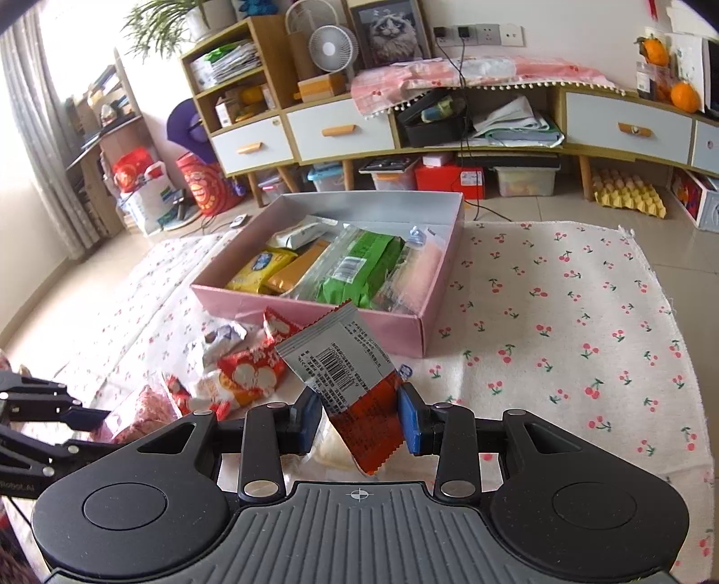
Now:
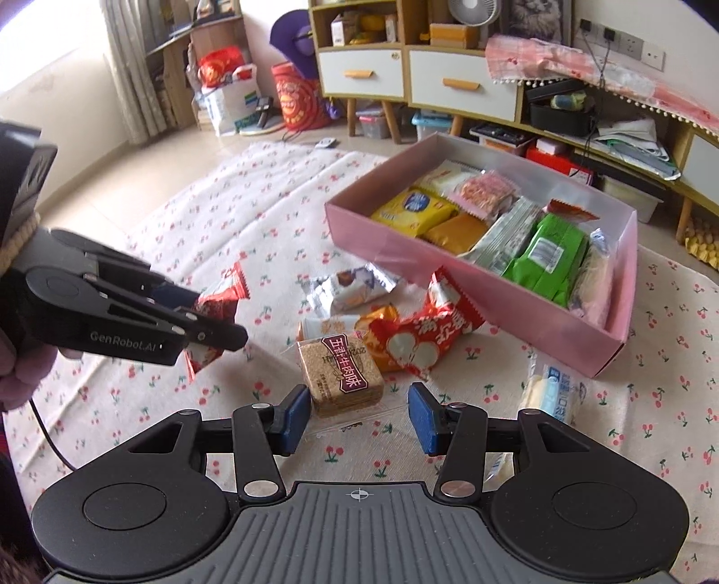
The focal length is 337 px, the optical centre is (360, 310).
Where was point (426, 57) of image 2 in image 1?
[302, 115]
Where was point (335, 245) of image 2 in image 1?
[210, 315]
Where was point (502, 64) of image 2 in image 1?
[369, 99]
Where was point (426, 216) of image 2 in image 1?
[268, 270]
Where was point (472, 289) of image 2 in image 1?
[297, 318]
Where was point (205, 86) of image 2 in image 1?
[123, 191]
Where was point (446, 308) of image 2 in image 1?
[271, 338]
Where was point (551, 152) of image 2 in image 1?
[438, 164]
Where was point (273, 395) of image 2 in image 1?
hidden
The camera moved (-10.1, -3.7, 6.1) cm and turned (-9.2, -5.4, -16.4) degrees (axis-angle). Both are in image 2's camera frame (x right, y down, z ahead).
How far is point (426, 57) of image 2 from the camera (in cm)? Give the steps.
In image 1: (302, 115)
Lens distortion: too large to triangulate
Depth: about 82.3 cm
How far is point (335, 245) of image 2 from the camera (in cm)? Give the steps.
In image 1: (210, 315)
Lens distortion: too large to triangulate
Depth: about 30.1 cm
